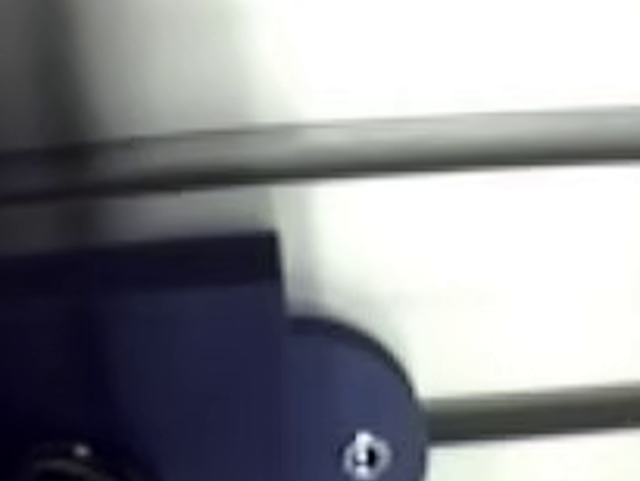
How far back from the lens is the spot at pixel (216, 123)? ~19.0cm
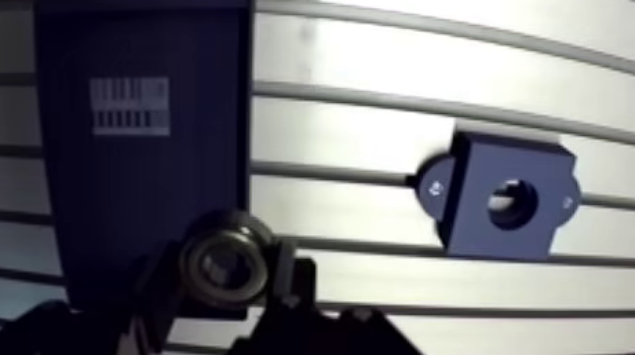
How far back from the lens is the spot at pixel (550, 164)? ~30.7cm
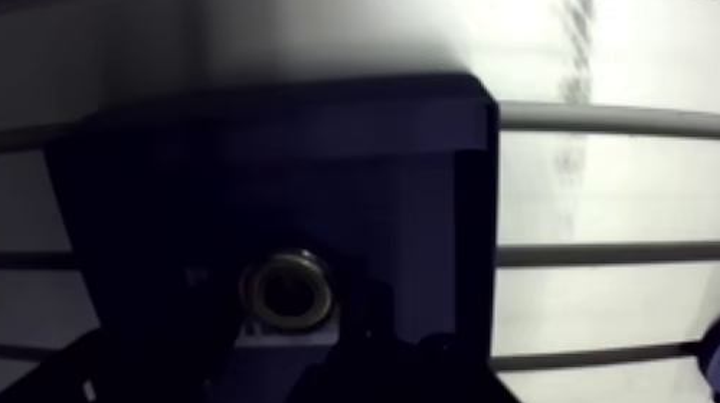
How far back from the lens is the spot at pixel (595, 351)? ~20.9cm
